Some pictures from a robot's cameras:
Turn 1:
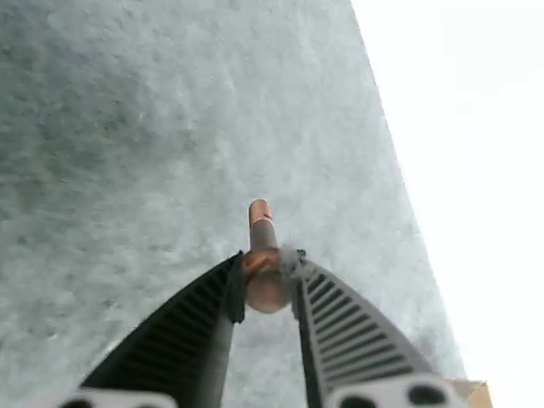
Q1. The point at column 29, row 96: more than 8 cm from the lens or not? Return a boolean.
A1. True

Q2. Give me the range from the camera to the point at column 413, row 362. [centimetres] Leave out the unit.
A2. 8.5

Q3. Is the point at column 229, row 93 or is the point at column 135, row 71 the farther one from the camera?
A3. point at column 229, row 93

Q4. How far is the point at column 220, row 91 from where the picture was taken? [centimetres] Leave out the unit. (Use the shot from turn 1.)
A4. 28.3

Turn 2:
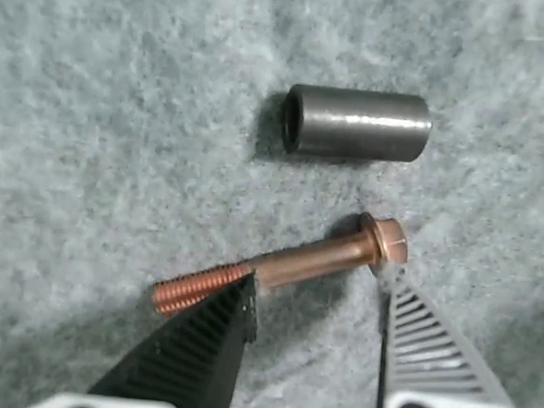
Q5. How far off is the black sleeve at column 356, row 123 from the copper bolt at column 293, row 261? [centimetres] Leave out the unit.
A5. 4.2

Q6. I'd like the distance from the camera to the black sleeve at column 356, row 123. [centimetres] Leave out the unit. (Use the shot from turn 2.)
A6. 9.8

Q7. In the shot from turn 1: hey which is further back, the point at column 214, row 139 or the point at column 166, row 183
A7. point at column 214, row 139

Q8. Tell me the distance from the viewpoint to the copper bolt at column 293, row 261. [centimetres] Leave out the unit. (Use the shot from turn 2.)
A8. 11.8

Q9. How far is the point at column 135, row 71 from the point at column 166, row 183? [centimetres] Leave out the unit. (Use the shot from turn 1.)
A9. 6.4

